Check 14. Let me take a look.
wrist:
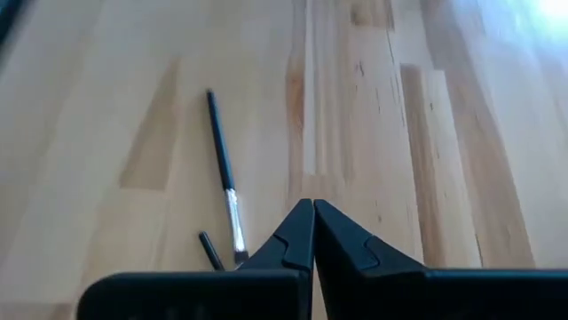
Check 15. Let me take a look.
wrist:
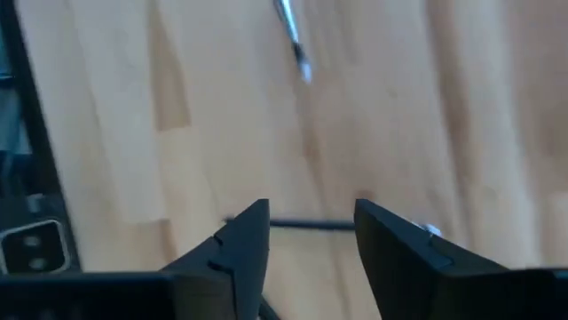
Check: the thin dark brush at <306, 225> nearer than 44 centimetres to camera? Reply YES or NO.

YES

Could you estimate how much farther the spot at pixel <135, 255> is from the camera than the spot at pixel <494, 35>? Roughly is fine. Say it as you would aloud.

six centimetres

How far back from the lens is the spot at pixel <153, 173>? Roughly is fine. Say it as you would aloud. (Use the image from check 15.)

twenty-three centimetres

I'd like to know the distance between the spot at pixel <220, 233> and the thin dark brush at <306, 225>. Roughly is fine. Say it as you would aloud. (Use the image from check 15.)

fifteen centimetres

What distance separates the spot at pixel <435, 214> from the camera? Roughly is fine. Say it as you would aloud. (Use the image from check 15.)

twenty centimetres

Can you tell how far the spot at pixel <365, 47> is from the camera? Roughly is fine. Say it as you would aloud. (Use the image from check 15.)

twenty centimetres

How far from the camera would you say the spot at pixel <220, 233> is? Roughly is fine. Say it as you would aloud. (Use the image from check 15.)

eight centimetres

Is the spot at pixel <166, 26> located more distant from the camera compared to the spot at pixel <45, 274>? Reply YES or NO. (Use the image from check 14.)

YES

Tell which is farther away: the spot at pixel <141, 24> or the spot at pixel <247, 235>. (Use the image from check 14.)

the spot at pixel <141, 24>

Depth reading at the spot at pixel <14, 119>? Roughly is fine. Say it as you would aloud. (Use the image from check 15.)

twenty-five centimetres

